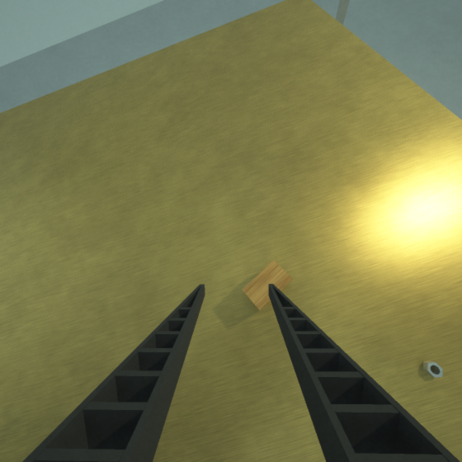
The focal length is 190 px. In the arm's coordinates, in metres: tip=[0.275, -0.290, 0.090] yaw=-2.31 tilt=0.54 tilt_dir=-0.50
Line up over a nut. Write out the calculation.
Nut: at (436, 367)
Spot straight below the gripper: (250, 298)
Offset right in the picture ≈ 0.194 m
Offset up in the picture ≈ -0.071 m
Picture right, in the arm's axes = (cos(yaw), sin(yaw)) = (cos(-2.31), sin(-2.31)) = (-0.674, -0.739)
Picture up, in the arm's axes = (-sin(yaw), cos(yaw)) = (0.739, -0.674)
Move = offset right × picture right + offset up × picture up = 0.194 × (-0.674, -0.739) + (-0.071) × (0.739, -0.674) = (-0.183, -0.096) m
Goal = tip + move = (0.275, -0.290) + (-0.183, -0.096) = (0.092, -0.386) m
Distance to move = √((-0.183)² + (-0.096)²) = 0.207 m
Already lined up (within 0.02 m)? 0.207 ≥ 0.02, so no
